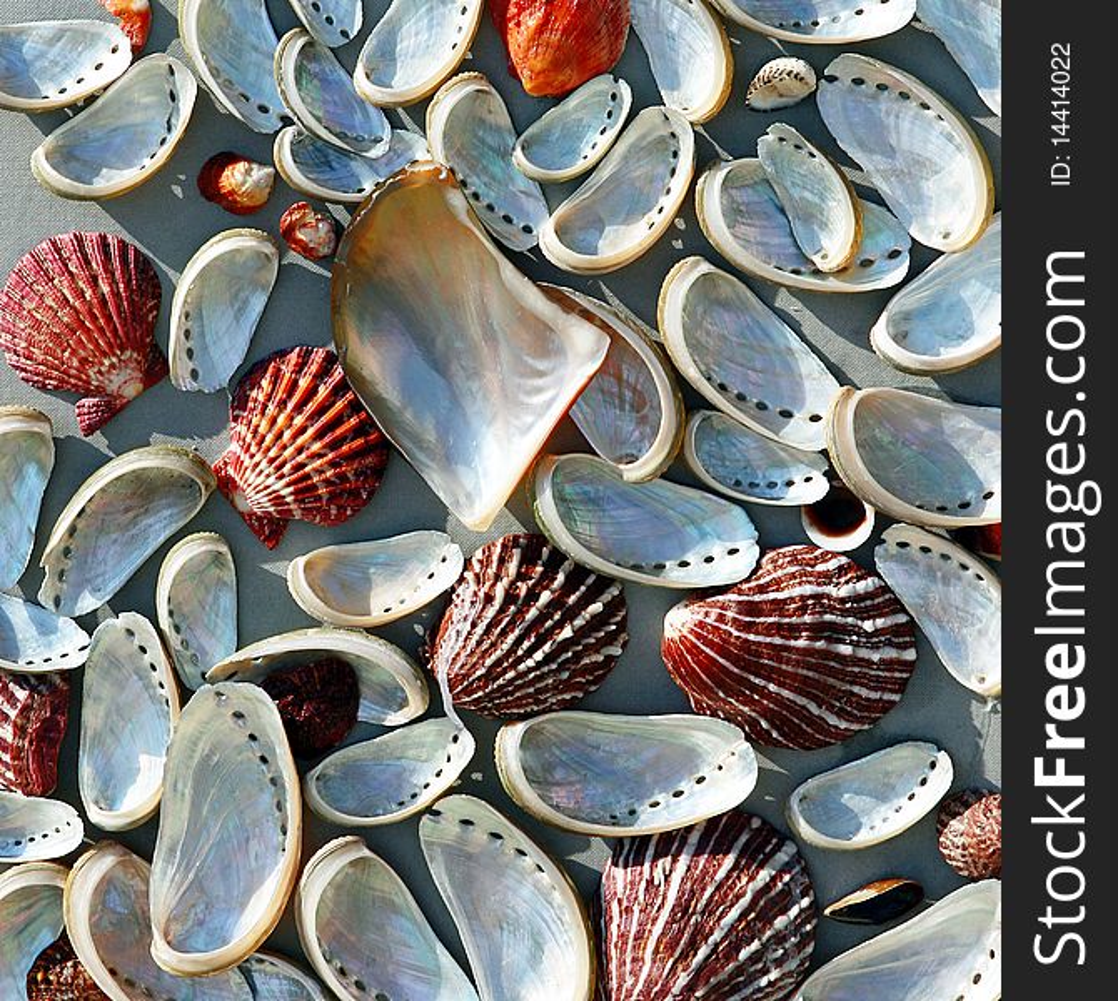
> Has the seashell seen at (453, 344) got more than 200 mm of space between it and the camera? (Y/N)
Y
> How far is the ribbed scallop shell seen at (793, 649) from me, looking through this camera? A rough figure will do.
The camera sees the ribbed scallop shell seen at (793, 649) at a depth of 361 mm.
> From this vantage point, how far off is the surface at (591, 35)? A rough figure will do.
Measured from the camera, the surface at (591, 35) is 360 mm away.
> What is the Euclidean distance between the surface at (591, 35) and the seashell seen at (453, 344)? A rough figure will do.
Measured in 3D, the distance from the surface at (591, 35) to the seashell seen at (453, 344) is 67 mm.
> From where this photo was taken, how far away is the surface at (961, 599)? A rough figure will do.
From where the picture was taken, the surface at (961, 599) is about 360 mm away.
